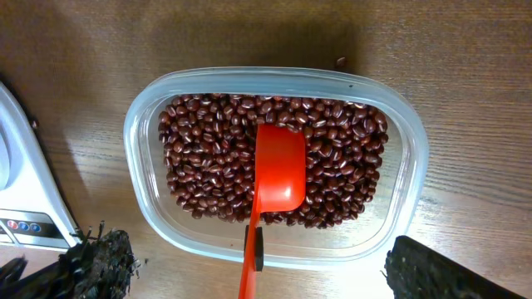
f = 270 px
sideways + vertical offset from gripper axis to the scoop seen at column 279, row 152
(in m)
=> 0.009 meters right, 0.005 meters up
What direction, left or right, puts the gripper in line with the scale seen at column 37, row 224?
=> Left
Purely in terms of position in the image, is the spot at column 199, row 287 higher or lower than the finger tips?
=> Lower
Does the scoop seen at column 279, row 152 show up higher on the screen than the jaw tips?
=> Yes
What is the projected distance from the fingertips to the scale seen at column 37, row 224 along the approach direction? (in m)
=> ~0.145 meters
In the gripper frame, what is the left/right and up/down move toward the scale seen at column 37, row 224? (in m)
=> 0.234 meters left, 0.115 meters down
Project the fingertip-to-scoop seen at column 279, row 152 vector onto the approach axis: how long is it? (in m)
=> ~0.067 meters
